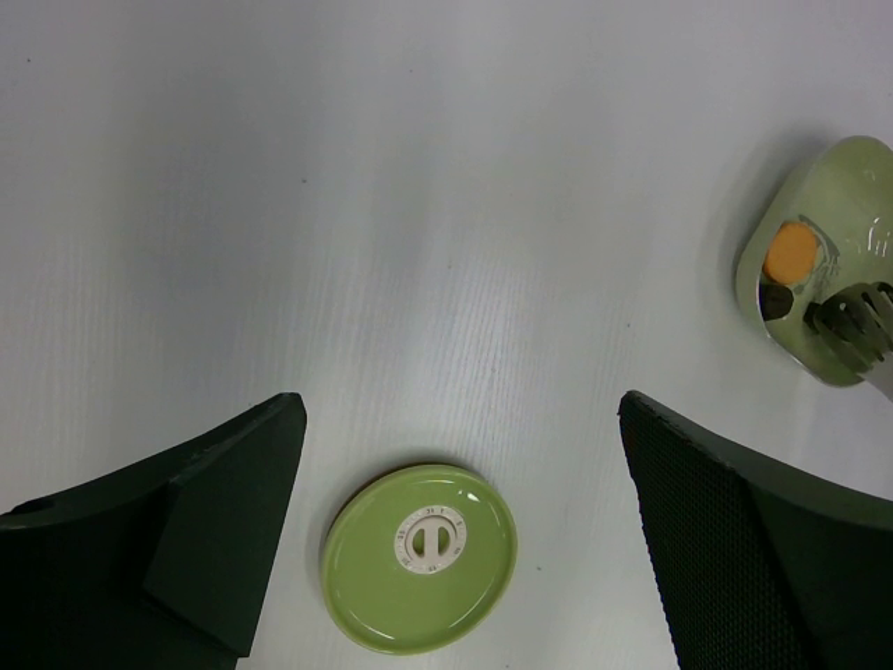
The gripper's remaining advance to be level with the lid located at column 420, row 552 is 1 in.
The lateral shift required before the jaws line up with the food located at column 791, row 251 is 9 in right.
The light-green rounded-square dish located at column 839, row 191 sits 14 in from the gripper's fingertips.
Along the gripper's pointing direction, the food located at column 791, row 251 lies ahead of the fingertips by 8 in.
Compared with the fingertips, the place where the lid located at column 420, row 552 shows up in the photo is lower.
